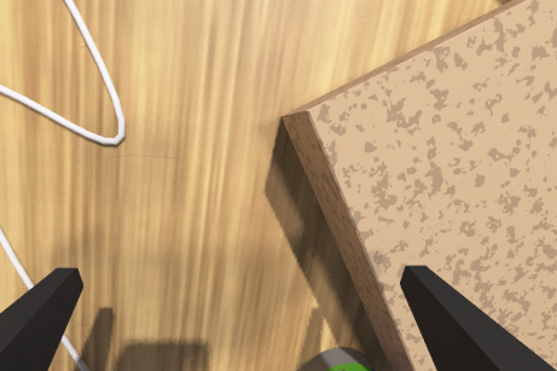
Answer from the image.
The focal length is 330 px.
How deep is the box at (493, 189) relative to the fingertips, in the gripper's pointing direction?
0.027 metres
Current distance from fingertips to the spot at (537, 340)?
0.138 metres
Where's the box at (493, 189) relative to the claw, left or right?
right
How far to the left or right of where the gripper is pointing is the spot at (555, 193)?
right 0.121 metres
